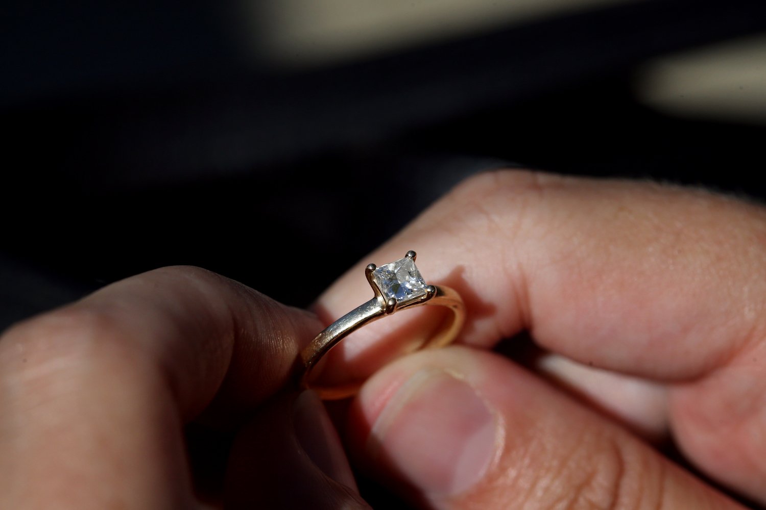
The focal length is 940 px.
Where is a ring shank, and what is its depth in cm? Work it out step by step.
Location: (370, 316)
Edges: (303, 365), (461, 301)
Apparent size = sqrt((461 - 303)^2 + (365 - 301)^2) = 170 px
Physical size: about 1.9 cm
Distance from the camera = focal length * physical size / apparent size = 940 * 1.9 / 170 = 10.5 cm
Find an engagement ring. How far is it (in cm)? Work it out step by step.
Location: (384, 303)
Edges: (302, 378), (444, 286)
Apparent size = sqrt((444 - 302)^2 + (378 - 286)^2) = 169 px
Physical size: about 1.9 cm
Distance from the camera = focal length * physical size / apparent size = 940 * 1.9 / 169 = 10.6 cm
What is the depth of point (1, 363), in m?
0.082
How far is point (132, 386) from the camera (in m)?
0.081
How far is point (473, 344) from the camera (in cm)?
12.8
